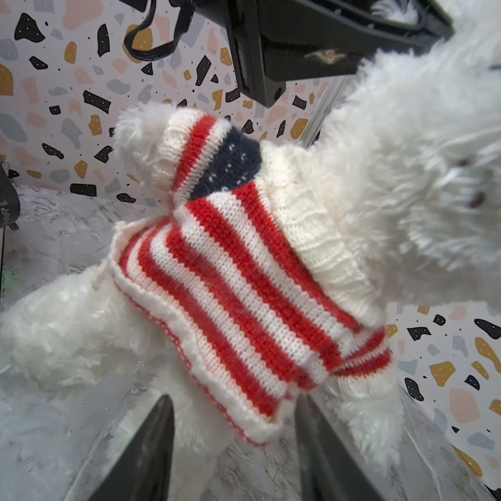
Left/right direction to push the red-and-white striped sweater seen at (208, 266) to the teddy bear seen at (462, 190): right.
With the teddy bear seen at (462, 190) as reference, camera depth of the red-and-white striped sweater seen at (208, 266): farther.
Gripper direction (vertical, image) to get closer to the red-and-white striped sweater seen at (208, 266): up.
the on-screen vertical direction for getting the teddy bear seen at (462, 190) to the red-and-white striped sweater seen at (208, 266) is down
